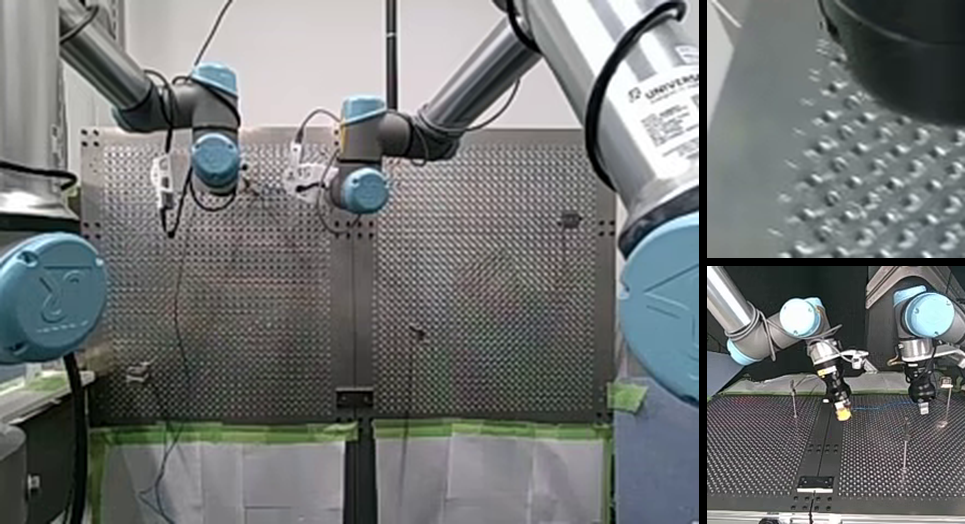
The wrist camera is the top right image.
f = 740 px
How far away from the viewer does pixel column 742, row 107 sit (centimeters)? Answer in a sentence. Relative to the camera, pixel column 742, row 107 sits at a depth of 42.0 centimeters.
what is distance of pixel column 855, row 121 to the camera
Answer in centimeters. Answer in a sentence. Pixel column 855, row 121 lies at roughly 40.0 centimeters from the camera.
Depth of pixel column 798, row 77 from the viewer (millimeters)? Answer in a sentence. The z-distance from the camera to pixel column 798, row 77 is 425 millimeters.
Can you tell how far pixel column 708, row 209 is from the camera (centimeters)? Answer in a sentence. Measured from the camera, pixel column 708, row 209 is 38.5 centimeters away.
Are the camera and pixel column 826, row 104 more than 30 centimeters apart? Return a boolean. True
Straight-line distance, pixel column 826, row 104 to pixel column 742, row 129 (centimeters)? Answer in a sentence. The actual distance between pixel column 826, row 104 and pixel column 742, row 129 is close to 4.5 centimeters.
